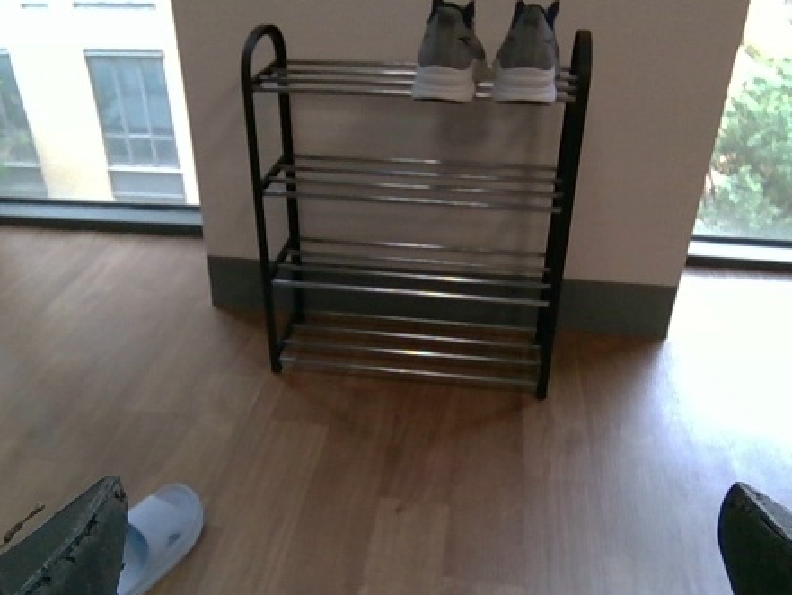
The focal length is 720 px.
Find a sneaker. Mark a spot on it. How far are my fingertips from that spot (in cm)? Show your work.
Where the fingertips would meet: at (420, 501), depth ≈ 10.0 cm
Sneaker: at (449, 58), depth ≈ 96.1 cm
Ahead = object depth - fingertip depth = 96.1 - 10.0 = 86.1 cm
Right of the fingertips ≈ 10.7 cm
Down from the fingertips ≈ -40.2 cm
Straight-line distance = √(ahead² + right² + down²) = √(86.1² + 10.7² + (-40.2)²) = 95.6 cm
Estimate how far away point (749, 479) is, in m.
0.978
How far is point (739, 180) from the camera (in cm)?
151.9
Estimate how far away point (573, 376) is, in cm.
117.8
